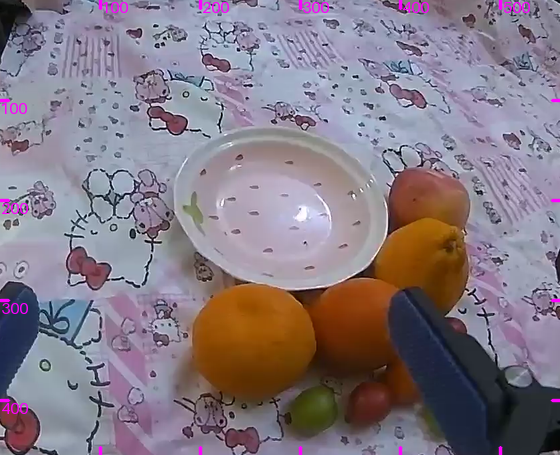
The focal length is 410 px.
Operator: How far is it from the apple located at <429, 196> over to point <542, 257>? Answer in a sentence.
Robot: The direct distance between the apple located at <429, 196> and point <542, 257> works out to 17.6 centimeters.
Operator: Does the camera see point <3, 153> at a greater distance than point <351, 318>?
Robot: yes
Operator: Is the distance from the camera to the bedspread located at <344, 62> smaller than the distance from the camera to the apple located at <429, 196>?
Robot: no
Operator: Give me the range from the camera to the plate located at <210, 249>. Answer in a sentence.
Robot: The range from the camera to the plate located at <210, 249> is 32.8 centimeters.
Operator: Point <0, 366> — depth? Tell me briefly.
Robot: The distance between the lens and point <0, 366> is 7.7 centimeters.
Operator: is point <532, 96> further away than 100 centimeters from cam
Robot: no
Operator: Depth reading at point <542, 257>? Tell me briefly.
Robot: The depth of point <542, 257> is 39.2 centimeters.
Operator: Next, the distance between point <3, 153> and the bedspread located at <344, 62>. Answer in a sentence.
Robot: The estimated distance from the bedspread located at <344, 62> to point <3, 153> is 47.8 centimeters.
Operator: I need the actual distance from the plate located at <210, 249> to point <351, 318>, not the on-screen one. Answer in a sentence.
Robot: The straight-line distance between the plate located at <210, 249> and point <351, 318> is 12.6 centimeters.
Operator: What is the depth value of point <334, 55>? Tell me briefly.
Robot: The z-distance from the camera to point <334, 55> is 58.3 centimeters.
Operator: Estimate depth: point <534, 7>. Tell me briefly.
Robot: The scene depth at point <534, 7> is 65.7 centimeters.
